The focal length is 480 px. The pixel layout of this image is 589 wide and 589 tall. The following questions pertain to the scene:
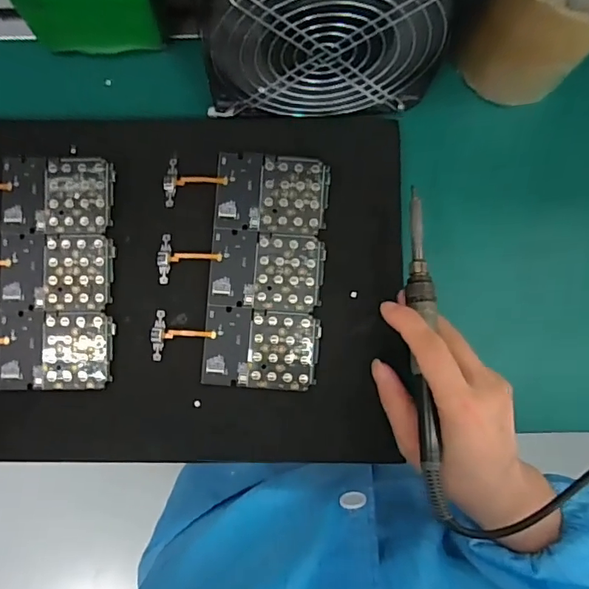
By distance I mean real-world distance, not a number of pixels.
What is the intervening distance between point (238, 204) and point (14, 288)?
170 mm

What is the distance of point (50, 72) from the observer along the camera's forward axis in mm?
368

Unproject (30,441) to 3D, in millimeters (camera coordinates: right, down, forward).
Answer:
(-184, 103, 315)

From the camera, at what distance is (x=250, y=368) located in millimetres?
332

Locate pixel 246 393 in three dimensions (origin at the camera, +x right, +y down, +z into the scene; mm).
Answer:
(-34, 71, 330)

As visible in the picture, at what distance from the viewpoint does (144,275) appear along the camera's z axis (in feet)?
1.127

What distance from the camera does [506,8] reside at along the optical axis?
321mm

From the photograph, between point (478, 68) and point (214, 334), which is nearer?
point (214, 334)

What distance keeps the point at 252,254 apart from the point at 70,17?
199 mm

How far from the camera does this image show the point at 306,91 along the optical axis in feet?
1.115

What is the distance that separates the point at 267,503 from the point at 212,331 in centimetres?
14.9

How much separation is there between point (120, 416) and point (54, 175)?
18.0 centimetres

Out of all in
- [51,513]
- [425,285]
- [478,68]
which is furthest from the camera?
[51,513]

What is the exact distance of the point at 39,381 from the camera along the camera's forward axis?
32.3cm

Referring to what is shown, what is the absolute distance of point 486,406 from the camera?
0.282m

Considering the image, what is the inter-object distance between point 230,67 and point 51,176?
150 millimetres

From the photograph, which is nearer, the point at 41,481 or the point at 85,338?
the point at 85,338

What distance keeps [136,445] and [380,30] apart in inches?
11.82

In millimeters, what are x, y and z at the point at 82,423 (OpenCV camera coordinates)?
(-149, 91, 321)

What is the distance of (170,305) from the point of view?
1.121 feet

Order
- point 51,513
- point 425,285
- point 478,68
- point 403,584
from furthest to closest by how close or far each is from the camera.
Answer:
point 51,513 > point 478,68 > point 425,285 > point 403,584

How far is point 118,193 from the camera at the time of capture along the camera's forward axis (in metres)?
0.349
